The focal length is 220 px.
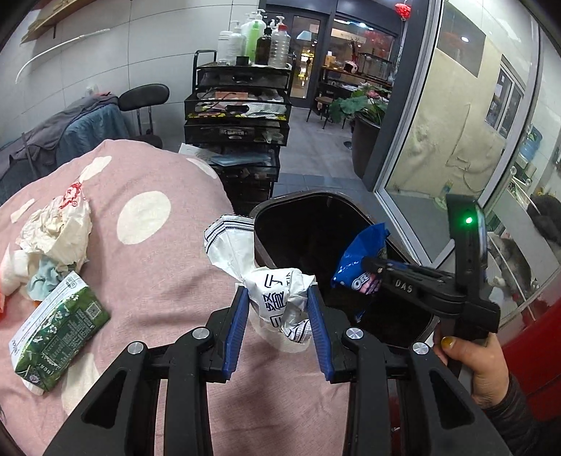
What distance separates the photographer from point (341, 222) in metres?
0.404

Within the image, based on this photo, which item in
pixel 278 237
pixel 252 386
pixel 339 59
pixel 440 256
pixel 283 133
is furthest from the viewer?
pixel 339 59

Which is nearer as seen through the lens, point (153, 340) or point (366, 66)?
point (153, 340)

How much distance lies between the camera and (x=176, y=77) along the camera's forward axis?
92.2 centimetres

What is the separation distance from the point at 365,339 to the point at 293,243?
14.46 inches

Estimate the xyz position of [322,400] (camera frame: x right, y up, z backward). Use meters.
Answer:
(0.032, -0.129, -0.128)

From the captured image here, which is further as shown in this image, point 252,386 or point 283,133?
point 283,133

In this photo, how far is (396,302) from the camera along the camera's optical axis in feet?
1.075

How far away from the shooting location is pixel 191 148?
701mm

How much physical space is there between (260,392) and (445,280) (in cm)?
16.5

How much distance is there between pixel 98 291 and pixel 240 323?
0.182m

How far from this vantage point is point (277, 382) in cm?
12.0

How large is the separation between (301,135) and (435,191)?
175.5 centimetres

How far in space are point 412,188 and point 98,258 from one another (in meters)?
1.949

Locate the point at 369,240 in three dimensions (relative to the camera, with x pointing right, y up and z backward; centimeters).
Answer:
(11.0, -1.4, -26.1)

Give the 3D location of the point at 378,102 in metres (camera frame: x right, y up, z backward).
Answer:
(0.970, 1.254, -1.812)

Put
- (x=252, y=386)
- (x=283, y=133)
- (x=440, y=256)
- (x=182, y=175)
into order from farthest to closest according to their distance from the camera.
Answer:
(x=440, y=256), (x=283, y=133), (x=182, y=175), (x=252, y=386)

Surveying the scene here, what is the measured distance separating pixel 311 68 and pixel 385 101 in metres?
2.195

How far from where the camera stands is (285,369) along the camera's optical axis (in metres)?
0.131

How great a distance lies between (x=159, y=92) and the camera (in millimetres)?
877

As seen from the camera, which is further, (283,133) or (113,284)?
(283,133)

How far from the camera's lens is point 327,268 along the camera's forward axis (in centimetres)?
47.8

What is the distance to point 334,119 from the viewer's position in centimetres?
190.9
